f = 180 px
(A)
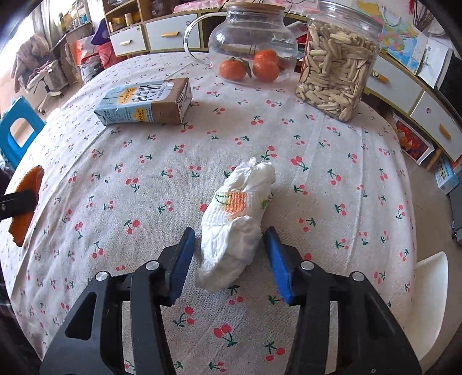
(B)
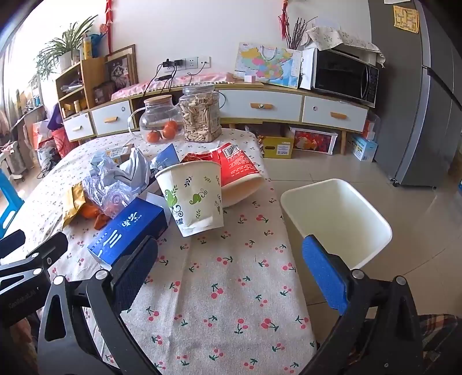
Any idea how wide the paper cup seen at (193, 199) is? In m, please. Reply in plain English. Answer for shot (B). Something like 0.068 m.
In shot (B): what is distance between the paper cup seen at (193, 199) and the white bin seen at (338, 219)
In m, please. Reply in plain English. 0.440 m
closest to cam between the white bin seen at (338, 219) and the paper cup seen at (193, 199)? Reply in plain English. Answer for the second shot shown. Pretty sure it's the paper cup.
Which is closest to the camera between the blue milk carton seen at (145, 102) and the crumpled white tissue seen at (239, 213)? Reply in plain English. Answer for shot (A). It looks like the crumpled white tissue is nearer.
